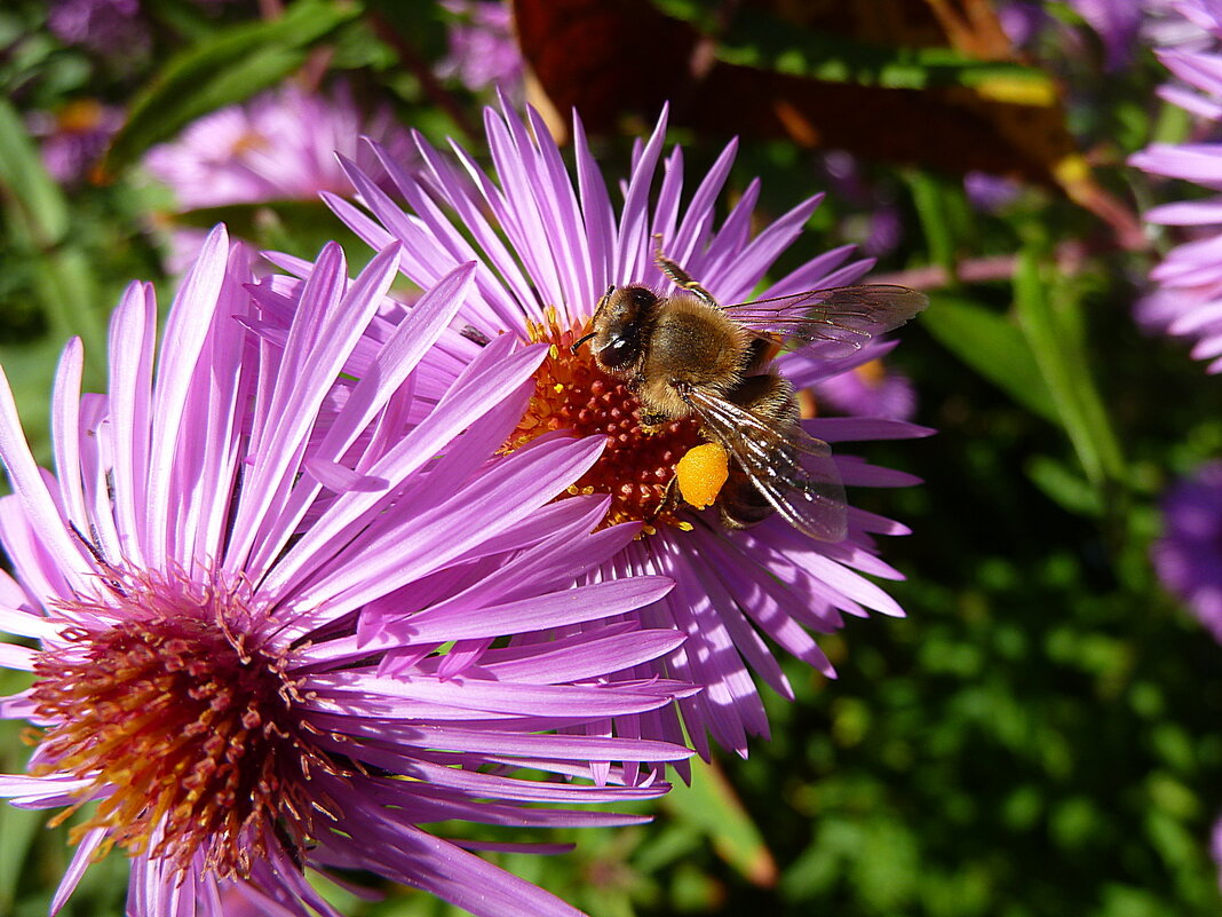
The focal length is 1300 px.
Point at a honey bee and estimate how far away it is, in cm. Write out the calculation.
Position in the image: (744, 381)
Edges: (610, 286), (842, 484)
Size in the image = sqrt((842 - 610)**2 + (484 - 286)**2) = 305 px
True size ~ 1.6 cm
Depth = focal length * true size / size in the image = 1300 * 1.6 / 305 = 6.8 cm
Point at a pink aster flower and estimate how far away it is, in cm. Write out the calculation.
Position in the image: (636, 468)
Edges: (490, 111), (823, 669)
Size in the image = sqrt((823 - 490)**2 + (669 - 111)**2) = 650 px
True size ~ 3.4 cm
Depth = focal length * true size / size in the image = 1300 * 3.4 / 650 = 6.8 cm
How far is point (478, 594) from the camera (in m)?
0.057
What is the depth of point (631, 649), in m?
0.057
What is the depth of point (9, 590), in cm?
6.4
